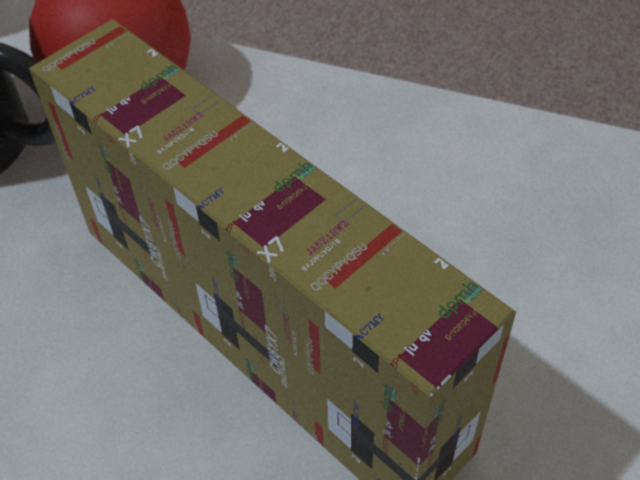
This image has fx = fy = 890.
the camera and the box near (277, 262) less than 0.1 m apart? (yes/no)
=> No.
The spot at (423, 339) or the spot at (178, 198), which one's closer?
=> The spot at (423, 339).
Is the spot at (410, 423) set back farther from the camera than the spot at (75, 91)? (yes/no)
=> No.
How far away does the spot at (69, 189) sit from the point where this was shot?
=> 0.386 m.
